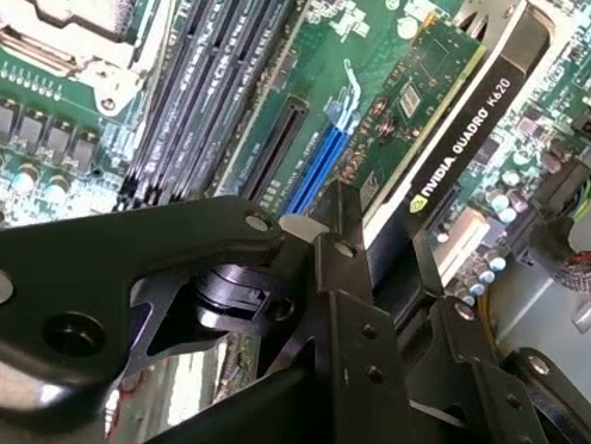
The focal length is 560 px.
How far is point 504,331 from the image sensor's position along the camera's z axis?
0.888 ft

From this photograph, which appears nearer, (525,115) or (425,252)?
(425,252)

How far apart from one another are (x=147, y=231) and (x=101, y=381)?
32 mm

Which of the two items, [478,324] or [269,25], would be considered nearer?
[478,324]

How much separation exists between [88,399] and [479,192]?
228mm

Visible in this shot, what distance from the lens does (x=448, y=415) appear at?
0.089 m

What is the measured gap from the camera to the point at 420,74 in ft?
0.460

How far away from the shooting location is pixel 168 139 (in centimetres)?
24.0

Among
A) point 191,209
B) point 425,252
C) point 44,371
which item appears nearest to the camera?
point 44,371

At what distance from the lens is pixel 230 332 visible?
10.8cm

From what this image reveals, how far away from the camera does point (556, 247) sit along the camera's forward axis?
209 mm

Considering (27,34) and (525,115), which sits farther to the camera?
(525,115)

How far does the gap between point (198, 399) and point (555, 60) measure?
0.713 ft

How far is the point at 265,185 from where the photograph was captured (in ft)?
0.823

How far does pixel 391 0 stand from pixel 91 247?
175 mm

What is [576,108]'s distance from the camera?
0.795 ft

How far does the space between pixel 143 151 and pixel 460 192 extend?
14.1cm

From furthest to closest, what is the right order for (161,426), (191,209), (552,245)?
(161,426) > (552,245) > (191,209)

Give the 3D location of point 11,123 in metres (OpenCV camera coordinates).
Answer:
(-0.110, -0.038, 0.229)

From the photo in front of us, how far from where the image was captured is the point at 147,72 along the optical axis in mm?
225

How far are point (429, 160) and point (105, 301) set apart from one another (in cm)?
7.9

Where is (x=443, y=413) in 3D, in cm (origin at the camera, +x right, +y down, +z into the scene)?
(2.5, 3.2, 8.9)

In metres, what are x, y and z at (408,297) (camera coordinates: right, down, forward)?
(0.027, 0.018, 0.129)
